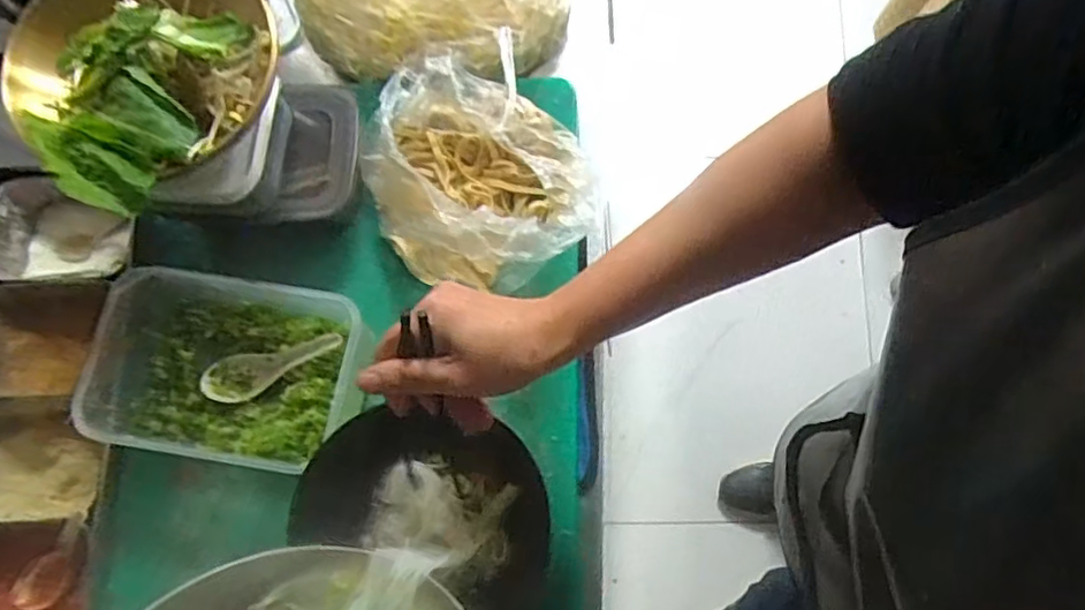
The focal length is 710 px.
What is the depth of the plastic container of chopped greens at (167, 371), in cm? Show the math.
Endpoints: (87, 358), (363, 402)
Actual size ≈ 23.8 cm
Apparent size = sqrt((363 - 87)^2 + (402 - 358)^2) = 279 px
Distance from the camera = focal length * actual size / apparent size = 710 * 23.8 / 279 = 60.6 cm
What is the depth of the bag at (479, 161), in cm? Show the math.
Endpoints: (450, 55), (450, 282)
Actual size ≈ 19.8 cm
Apparent size = 282 - 55 = 227 px
Distance from the camera = focal length * actual size / apparent size = 710 * 19.8 / 227 = 61.9 cm
